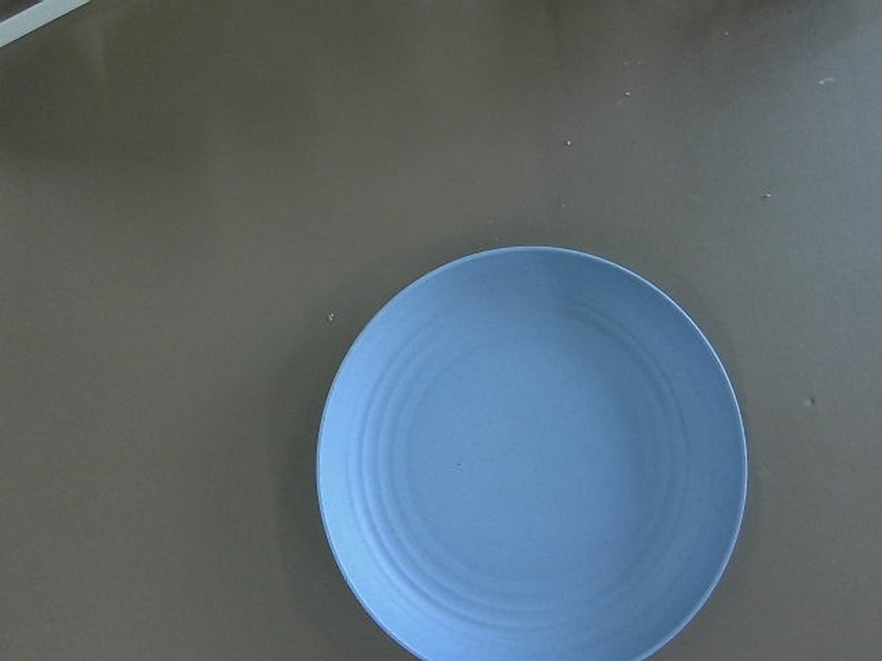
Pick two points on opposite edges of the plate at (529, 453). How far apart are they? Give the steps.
True size ≈ 22.9 cm
Edges: (317, 453), (747, 453)
Size in pixels = 747 − 317 = 430 px
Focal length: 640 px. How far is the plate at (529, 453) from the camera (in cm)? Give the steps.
Depth = focal length × true size ÷ size in pixels = 640 × 22.9 ÷ 430 = 34.1 cm
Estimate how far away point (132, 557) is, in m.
0.326
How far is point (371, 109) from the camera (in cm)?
36.4
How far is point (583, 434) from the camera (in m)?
0.351
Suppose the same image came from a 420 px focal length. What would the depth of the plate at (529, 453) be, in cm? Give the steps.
Depth = focal length × true size ÷ size in pixels = 420 × 22.9 ÷ 430 = 22.4 cm
